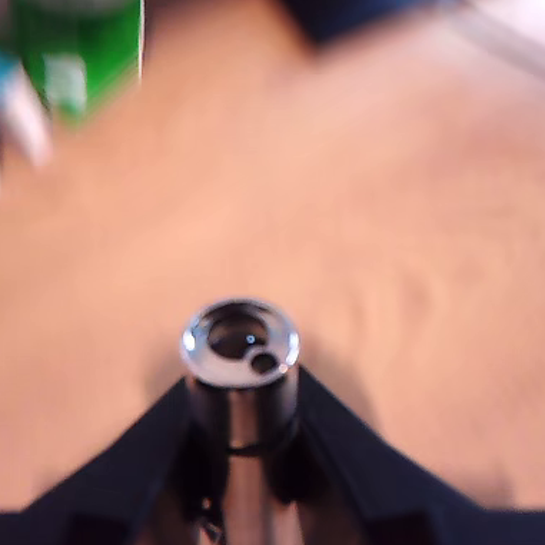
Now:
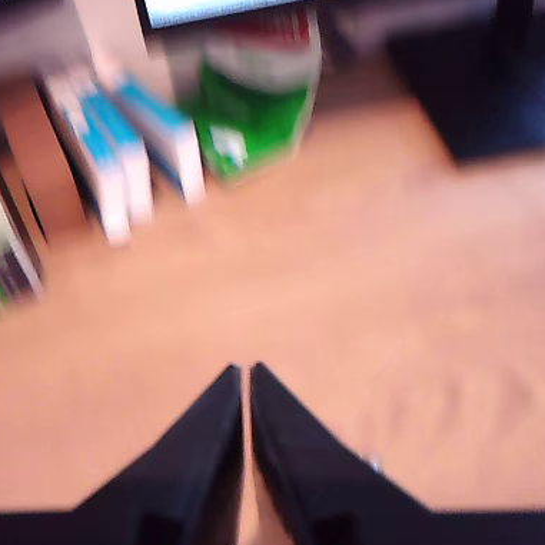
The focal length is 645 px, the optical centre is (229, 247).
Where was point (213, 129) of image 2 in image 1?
[47, 68]
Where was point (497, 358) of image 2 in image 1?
[389, 262]
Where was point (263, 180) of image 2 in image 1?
[116, 114]
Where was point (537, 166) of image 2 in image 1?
[394, 35]
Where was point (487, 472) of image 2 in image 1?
[400, 385]
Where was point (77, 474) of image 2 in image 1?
out of view
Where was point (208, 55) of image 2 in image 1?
out of view
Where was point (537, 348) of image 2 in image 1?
[425, 241]
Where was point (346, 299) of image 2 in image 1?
[232, 234]
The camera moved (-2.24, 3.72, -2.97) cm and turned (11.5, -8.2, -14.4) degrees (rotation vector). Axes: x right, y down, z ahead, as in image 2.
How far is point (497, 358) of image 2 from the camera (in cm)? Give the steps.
Match in image 1: (389, 262)
Lens distortion: small
Without the rotation = (389, 262) rotated by (-11.5, 8.2, 14.4) degrees = (471, 452)
Parallax in y = 452 - 358 = 94 px
Pixels from centre = 452 - 247 = 205 px
Depth = (focal length * move down - pixels from centre * move ahead) / parallax = (645 * 3.72 - 205 * (-2.97)) / 94 = (2399.4 - (-608.85)) / 94 = 3008.25 / 94 = 32.0 cm
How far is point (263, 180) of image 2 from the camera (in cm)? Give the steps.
Match in image 1: (116, 114)
Lens distortion: small
Without the rotation = (116, 114) rotated by (-11.5, 8.2, 14.4) degrees = (230, 233)
Parallax in y = 233 - 180 = 53 px
Pixels from centre = 233 - 247 = -14 px
Depth = (focal length * move down - pixels from centre * move ahead) / parallax = (645 * 3.72 - (-14) * (-2.97)) / 53 = (2399.4 - 41.58) / 53 = 2357.82 / 53 = 44.5 cm
